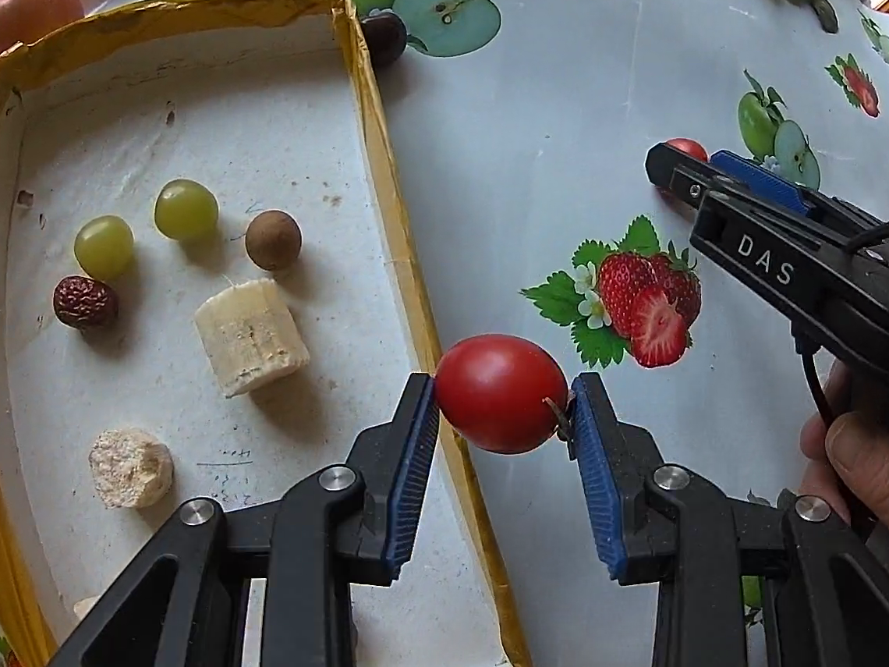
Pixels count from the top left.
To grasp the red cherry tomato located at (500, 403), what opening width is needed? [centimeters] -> Just about 3.3 cm.
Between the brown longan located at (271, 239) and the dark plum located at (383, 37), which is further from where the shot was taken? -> My answer is the dark plum.
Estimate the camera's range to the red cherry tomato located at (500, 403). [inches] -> Around 4.3 in.
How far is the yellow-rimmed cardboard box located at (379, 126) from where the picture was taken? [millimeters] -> Approximately 161 mm.
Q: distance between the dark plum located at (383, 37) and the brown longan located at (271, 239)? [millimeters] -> I'd say 108 mm.
